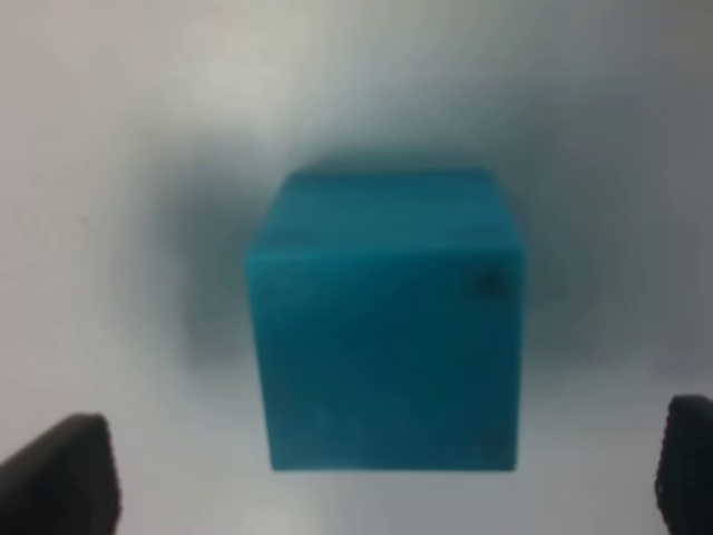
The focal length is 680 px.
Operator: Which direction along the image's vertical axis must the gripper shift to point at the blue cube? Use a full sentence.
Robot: To line up on the blue cube, the camera view shows the gripper should go up.
